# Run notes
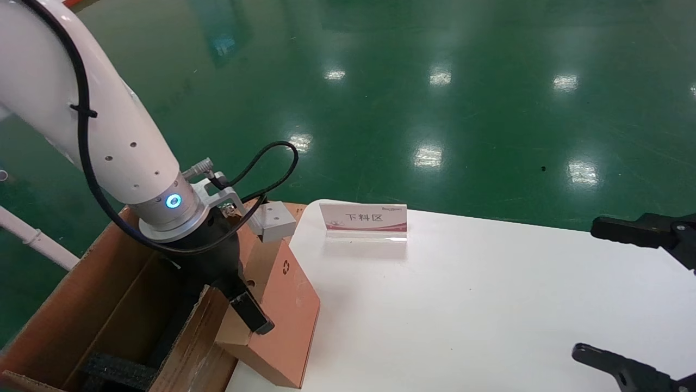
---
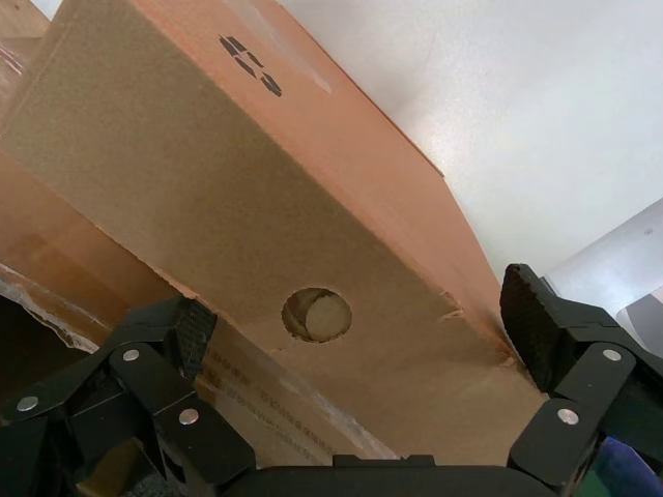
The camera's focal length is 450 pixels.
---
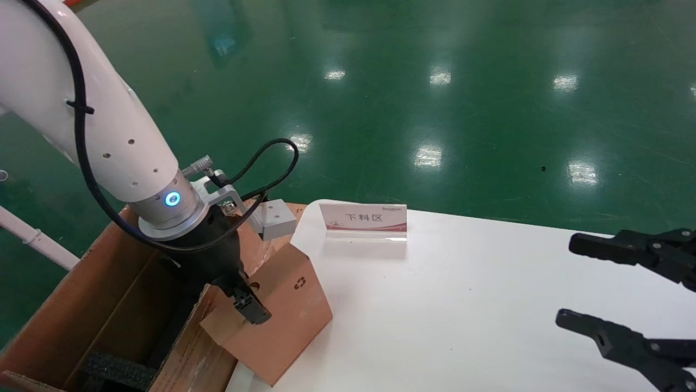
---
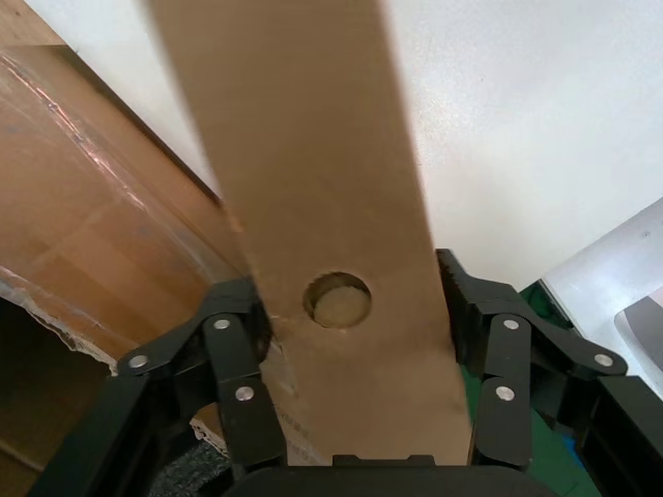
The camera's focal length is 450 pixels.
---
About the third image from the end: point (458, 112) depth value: 0.336 metres
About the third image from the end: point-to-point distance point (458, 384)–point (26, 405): 0.113 metres
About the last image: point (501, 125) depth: 0.342 metres
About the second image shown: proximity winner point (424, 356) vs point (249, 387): point (424, 356)
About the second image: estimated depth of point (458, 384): 0.138 metres
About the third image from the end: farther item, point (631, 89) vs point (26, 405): point (631, 89)
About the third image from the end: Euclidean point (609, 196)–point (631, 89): 0.084 metres
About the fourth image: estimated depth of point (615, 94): 0.331 metres
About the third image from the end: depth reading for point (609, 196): 0.369 metres
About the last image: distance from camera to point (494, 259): 0.399 metres
